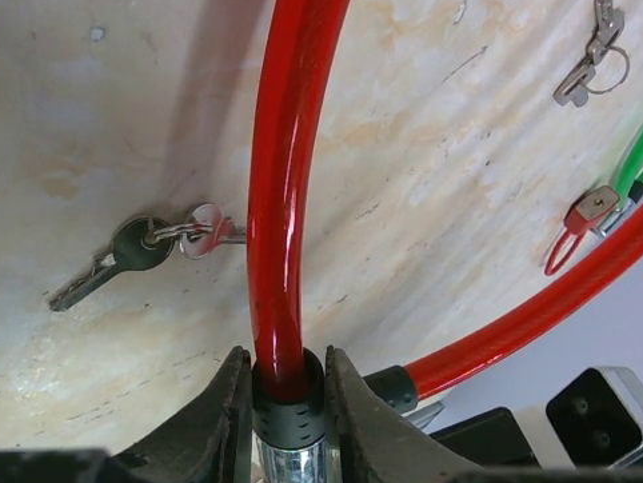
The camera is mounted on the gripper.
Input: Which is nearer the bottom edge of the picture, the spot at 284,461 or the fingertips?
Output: the spot at 284,461
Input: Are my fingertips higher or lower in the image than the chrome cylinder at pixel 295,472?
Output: higher
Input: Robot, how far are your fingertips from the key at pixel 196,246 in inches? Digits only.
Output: 1.7
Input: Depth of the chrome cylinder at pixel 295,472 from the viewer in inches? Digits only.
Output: 6.2
